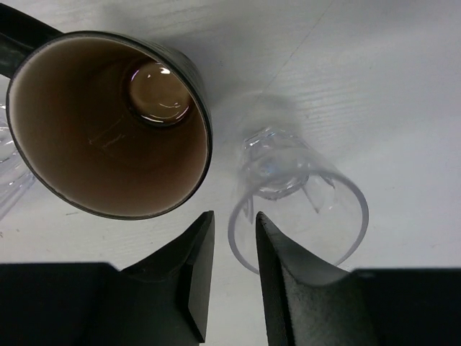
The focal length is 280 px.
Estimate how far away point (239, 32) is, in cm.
15.0
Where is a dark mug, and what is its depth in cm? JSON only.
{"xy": [108, 113], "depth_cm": 13.9}
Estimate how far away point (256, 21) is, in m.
0.15
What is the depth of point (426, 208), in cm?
21.2
